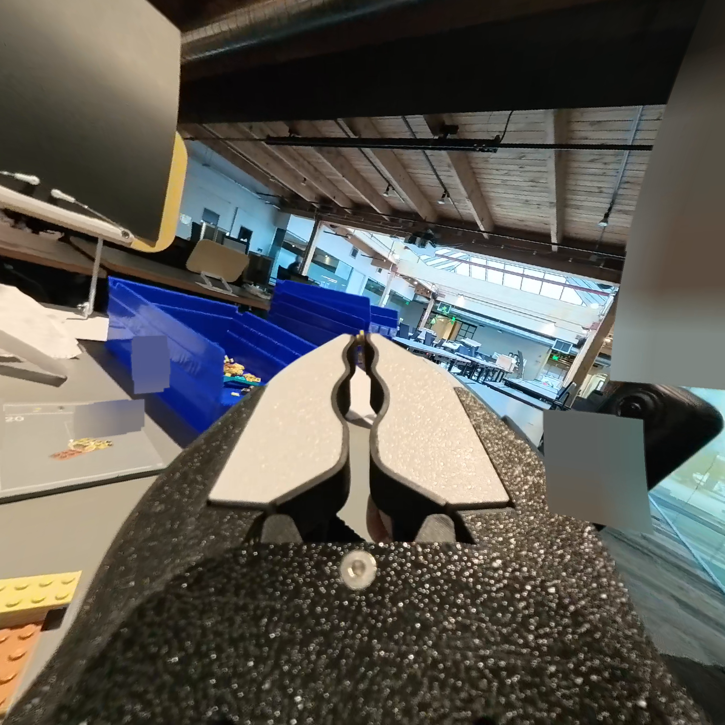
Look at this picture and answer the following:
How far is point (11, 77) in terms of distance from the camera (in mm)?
409

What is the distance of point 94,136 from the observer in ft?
1.563

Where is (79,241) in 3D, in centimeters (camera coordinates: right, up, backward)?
(-165.4, 70.6, -178.1)

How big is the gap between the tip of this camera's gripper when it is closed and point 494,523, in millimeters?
97

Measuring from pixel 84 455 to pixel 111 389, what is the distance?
0.137 m

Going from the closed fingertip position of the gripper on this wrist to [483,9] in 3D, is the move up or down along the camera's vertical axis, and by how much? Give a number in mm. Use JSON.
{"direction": "up", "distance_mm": 2124}

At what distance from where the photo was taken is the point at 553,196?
12.536ft

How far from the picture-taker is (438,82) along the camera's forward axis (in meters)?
2.046

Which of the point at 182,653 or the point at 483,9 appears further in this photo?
the point at 483,9

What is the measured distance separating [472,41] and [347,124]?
2723mm

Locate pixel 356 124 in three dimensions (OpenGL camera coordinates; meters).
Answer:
(-0.085, 3.244, -4.152)

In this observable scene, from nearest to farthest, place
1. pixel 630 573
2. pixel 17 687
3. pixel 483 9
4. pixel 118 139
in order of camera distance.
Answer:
pixel 17 687 → pixel 118 139 → pixel 483 9 → pixel 630 573

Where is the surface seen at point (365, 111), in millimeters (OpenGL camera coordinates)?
(22, 1972, -2394)

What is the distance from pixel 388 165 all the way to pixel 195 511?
5743 millimetres

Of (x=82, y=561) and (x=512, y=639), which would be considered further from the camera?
(x=82, y=561)

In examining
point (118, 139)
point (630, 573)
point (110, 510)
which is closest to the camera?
point (110, 510)

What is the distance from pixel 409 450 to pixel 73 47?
0.765 metres

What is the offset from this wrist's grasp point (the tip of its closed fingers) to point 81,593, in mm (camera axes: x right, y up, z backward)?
(-146, -131, -16)

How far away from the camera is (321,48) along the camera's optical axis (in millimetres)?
2598

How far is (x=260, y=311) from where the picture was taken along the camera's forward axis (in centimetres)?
229.1

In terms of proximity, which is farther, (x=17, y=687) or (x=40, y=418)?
(x=40, y=418)

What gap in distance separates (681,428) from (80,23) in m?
0.864

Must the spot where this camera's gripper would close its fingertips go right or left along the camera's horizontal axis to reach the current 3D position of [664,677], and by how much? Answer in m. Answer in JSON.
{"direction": "right", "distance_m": 0.042}

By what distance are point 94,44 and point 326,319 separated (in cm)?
57.1

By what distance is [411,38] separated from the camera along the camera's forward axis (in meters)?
2.141

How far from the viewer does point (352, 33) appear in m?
2.363

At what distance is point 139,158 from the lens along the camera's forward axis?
0.520 meters
